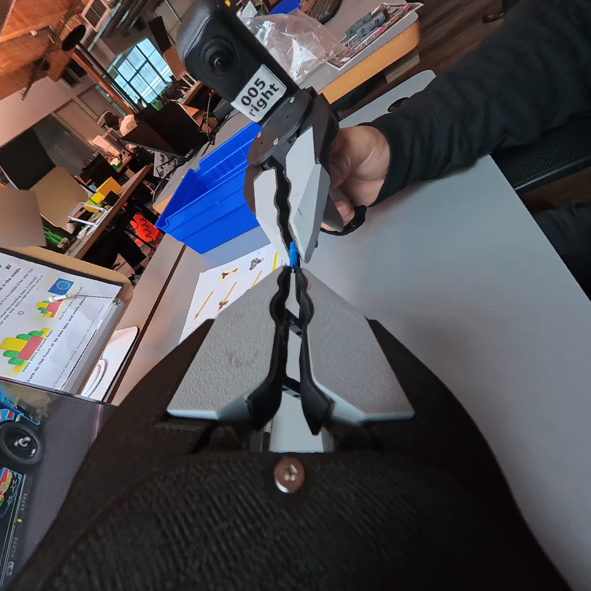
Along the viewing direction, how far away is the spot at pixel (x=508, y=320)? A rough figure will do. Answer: 19 centimetres
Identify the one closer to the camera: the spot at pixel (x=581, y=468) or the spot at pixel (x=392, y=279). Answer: the spot at pixel (x=581, y=468)
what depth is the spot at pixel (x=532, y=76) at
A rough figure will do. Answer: 24 centimetres
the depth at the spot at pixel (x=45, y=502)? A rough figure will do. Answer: 27 centimetres
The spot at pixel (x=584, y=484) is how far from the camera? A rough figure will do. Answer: 13 centimetres
